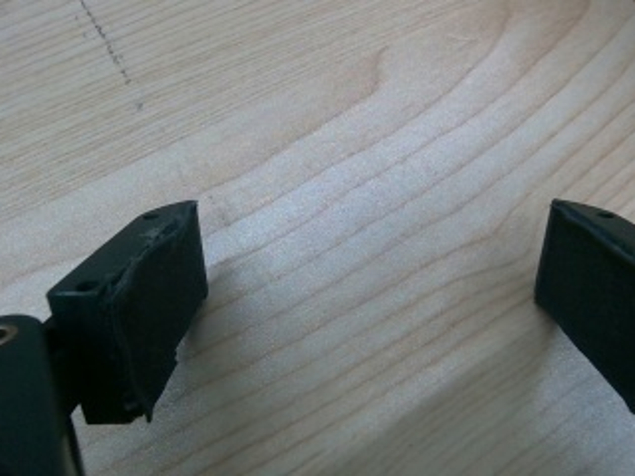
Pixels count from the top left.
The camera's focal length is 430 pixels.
Tell me how far it is between the spot at pixel (221, 356) and the spot at pixel (570, 375).
1. 7.6 centimeters 2. 14.2 centimeters 3. 4.1 centimeters
Answer: 1. 7.6 centimeters
How much is the distance from the spot at pixel (191, 118) to the spot at pixel (2, 237)?
1. 3.2 centimeters 2. 5.5 centimeters
Answer: 2. 5.5 centimeters
At what distance from the camera does the spot at pixel (235, 441) appear?
1. 8.8 centimeters 2. 3.8 centimeters 3. 13.4 centimeters 4. 5.7 centimeters
Answer: 1. 8.8 centimeters
closer to camera: the spot at pixel (191, 118) or the spot at pixel (562, 254)?
1. the spot at pixel (562, 254) 2. the spot at pixel (191, 118)
Answer: 1. the spot at pixel (562, 254)
What's the range from the camera to the spot at pixel (2, 237)?
1. 5.4 centimeters 2. 10.9 centimeters
Answer: 2. 10.9 centimeters
Compute the depth of the spot at pixel (221, 356) in camera coordinates.
1. 18.5 centimeters 2. 36.1 centimeters 3. 70.5 centimeters 4. 9.5 centimeters
Answer: 4. 9.5 centimeters
